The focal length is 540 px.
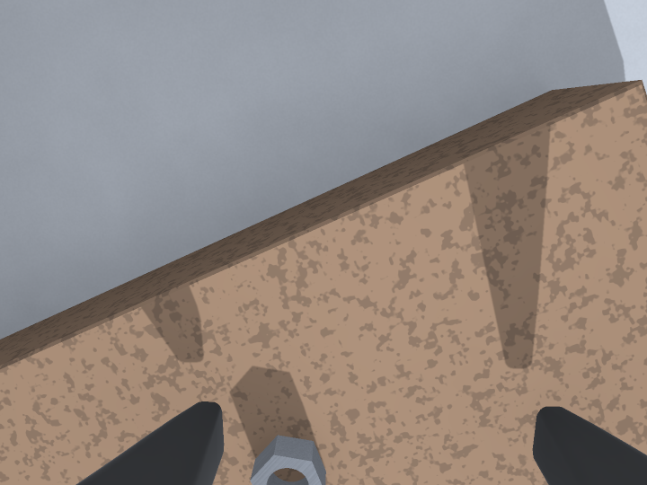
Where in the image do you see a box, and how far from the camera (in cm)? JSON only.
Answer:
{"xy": [376, 317], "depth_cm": 12.9}

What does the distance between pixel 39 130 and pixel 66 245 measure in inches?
1.50

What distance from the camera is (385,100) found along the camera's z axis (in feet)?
0.547

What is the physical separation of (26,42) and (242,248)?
98mm

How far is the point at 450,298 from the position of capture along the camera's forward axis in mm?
127

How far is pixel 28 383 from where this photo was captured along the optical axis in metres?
0.135

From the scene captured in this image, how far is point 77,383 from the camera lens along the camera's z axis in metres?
0.135

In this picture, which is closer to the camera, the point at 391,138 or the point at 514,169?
the point at 514,169

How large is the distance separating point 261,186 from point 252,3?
0.181 feet

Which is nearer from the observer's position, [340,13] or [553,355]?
[553,355]

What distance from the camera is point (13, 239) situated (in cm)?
18.1

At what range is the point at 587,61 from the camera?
0.534 ft

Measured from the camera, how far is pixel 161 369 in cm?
13.3

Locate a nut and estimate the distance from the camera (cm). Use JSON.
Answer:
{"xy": [288, 457], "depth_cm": 12.8}

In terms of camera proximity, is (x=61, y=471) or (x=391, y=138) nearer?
(x=61, y=471)

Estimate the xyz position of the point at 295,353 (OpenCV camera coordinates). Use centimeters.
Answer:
(-0.7, 2.7, 13.1)

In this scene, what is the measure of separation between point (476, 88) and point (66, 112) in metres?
0.129

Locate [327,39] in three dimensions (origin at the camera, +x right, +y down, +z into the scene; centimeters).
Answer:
(0.1, -6.2, 16.3)

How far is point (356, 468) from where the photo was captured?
138 mm
